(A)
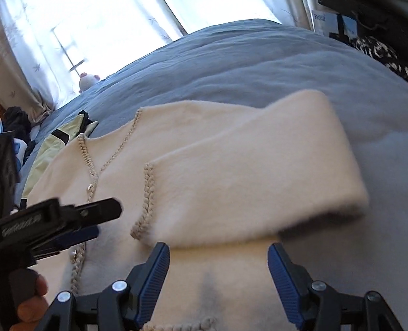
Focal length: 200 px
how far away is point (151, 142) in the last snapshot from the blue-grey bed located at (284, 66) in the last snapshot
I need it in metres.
I'd say 0.345 metres.
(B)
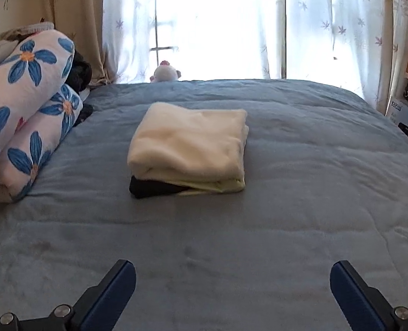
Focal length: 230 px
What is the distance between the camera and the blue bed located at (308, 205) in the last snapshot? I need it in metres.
About 0.478 metres.
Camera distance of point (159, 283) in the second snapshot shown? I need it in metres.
It's roughly 0.343 metres from the lens.
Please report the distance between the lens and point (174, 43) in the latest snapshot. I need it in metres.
Roughly 1.322 metres from the viewpoint.
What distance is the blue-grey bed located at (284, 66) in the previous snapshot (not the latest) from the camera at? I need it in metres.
0.411 metres or so.
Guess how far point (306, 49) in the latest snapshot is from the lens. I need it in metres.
Roughly 1.175 metres from the viewpoint.
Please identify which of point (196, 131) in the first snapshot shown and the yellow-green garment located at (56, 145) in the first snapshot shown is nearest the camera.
It's point (196, 131) in the first snapshot shown.
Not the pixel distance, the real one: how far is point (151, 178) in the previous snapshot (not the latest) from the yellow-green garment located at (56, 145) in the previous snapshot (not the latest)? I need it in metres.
Roughly 0.519 metres.
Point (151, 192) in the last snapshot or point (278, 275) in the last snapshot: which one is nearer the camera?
Point (278, 275) in the last snapshot is the nearer one.
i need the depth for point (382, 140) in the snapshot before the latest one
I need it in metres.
The depth is 0.196 metres.
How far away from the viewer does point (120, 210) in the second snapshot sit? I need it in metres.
0.500 metres.
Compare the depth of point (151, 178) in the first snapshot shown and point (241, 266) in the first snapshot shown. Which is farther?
point (151, 178) in the first snapshot shown
